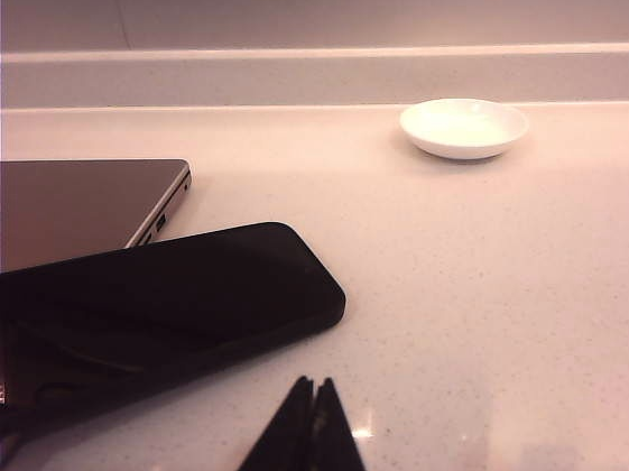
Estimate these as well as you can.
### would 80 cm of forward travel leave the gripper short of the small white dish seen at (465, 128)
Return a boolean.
False

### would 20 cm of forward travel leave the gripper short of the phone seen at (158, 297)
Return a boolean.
False

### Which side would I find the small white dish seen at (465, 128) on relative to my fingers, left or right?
right

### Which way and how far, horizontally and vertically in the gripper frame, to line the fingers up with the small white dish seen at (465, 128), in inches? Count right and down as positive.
(3.4, 3.6)

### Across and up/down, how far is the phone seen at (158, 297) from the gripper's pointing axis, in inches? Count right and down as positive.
(-3.4, 3.0)

